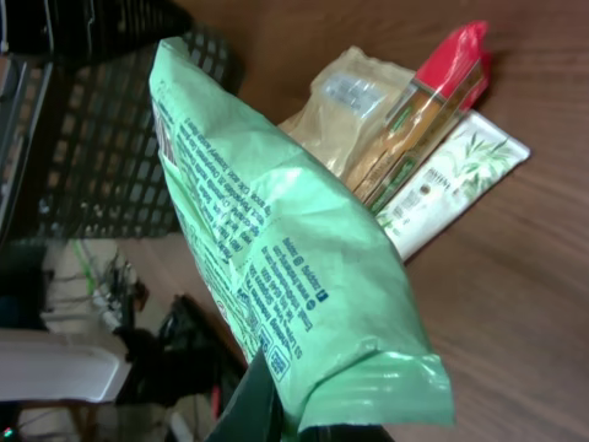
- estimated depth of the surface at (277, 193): 8 cm
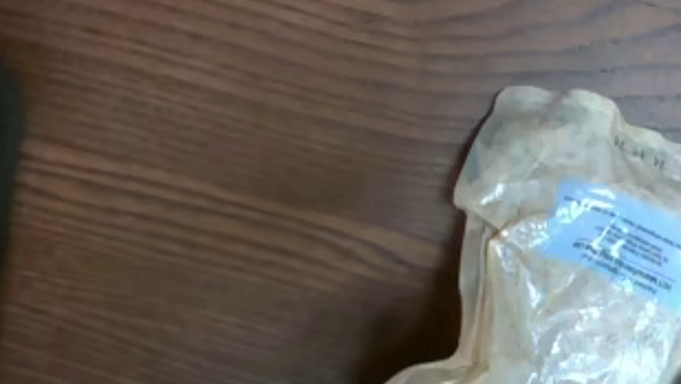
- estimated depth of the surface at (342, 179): 32 cm
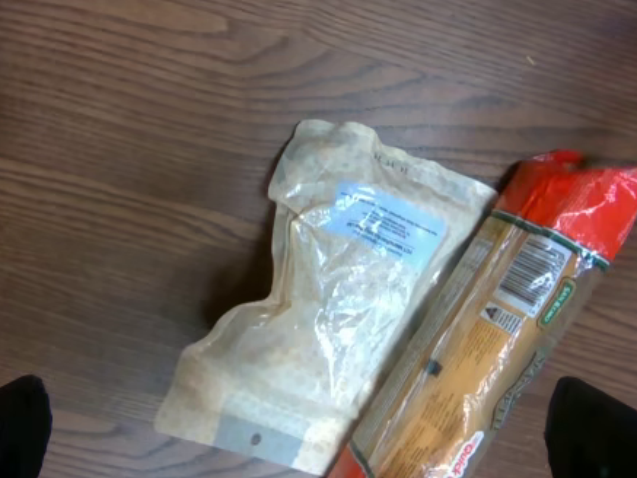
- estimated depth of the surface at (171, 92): 30 cm
